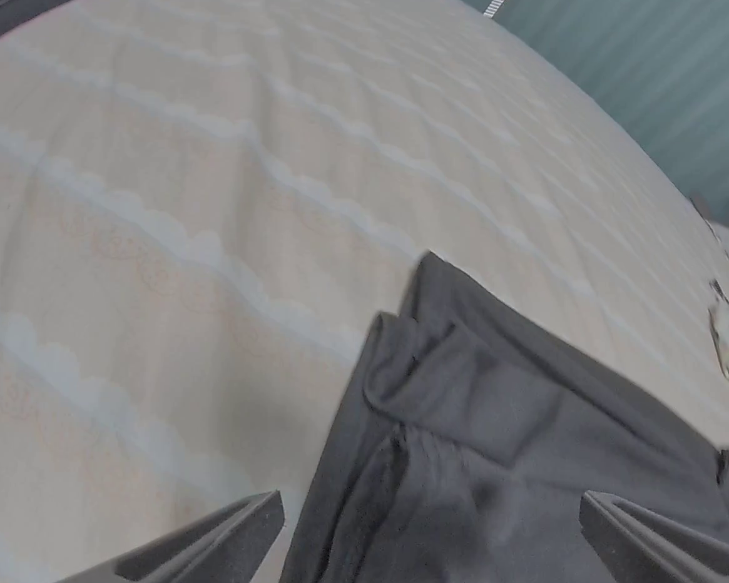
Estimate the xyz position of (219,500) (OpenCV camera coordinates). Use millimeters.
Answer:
(-56, 73, 102)

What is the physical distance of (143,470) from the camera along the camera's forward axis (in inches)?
3.87

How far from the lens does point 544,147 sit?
37.0 centimetres

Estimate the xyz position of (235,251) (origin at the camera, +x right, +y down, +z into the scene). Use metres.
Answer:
(-0.062, -0.020, 0.156)

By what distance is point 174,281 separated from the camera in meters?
0.14

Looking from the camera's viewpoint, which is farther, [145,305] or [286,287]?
[286,287]

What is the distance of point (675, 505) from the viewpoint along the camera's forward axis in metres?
0.15

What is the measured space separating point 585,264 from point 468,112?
0.672 ft

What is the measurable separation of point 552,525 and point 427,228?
19.0cm

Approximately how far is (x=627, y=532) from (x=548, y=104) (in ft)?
2.24

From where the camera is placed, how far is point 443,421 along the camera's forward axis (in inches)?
5.28

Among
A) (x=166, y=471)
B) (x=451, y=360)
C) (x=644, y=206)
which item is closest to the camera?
(x=166, y=471)

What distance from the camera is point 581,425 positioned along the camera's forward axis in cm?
15.8

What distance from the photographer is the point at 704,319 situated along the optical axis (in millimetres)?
380

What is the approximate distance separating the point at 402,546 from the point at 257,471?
0.06 metres

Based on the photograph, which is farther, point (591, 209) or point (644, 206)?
point (644, 206)

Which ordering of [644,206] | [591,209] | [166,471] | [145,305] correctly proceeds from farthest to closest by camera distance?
1. [644,206]
2. [591,209]
3. [145,305]
4. [166,471]

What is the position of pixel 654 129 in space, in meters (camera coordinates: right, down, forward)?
(1.245, -0.801, 1.043)

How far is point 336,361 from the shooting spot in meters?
0.15

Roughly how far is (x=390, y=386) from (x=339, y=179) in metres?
0.13

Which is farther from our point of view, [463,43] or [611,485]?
[463,43]

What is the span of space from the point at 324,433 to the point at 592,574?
0.17 metres

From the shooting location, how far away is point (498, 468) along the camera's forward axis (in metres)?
0.13
